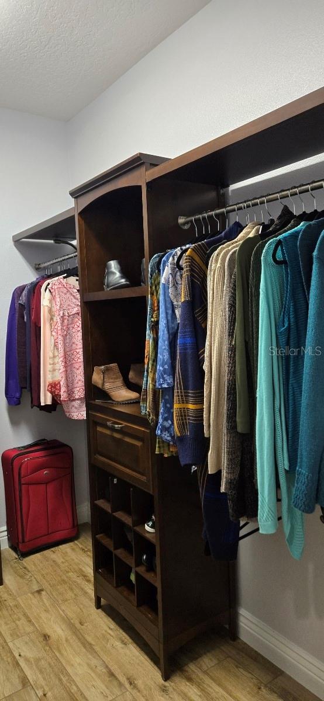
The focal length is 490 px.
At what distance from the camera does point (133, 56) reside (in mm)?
2422

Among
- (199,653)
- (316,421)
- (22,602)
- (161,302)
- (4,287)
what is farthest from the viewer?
(4,287)

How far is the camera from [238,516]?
1.33 metres

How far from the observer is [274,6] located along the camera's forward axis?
1697mm

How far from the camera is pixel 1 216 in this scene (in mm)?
3000

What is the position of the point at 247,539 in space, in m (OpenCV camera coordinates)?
(0.35, 0.77, 2.01)

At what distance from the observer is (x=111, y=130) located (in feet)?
9.02

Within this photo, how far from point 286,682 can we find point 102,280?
1.75 meters

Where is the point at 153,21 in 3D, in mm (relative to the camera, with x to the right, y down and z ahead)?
(-37, -1428, 2133)

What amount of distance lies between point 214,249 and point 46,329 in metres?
1.37

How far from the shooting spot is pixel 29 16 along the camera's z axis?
2053mm

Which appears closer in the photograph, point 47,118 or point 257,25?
point 257,25

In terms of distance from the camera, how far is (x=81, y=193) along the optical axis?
6.92ft

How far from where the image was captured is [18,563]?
2.81 metres

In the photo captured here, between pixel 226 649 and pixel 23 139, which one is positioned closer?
pixel 226 649

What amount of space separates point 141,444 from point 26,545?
1450mm

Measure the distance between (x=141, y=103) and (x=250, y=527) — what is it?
2070 mm

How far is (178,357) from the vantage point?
1.52 m

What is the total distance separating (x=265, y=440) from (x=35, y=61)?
2.23 meters

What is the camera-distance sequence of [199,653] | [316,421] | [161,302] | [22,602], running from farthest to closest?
[22,602] > [199,653] > [161,302] > [316,421]

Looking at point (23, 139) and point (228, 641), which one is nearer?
point (228, 641)

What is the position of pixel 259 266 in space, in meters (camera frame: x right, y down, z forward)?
(0.26, -0.22, 1.30)

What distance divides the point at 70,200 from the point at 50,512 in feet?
6.55
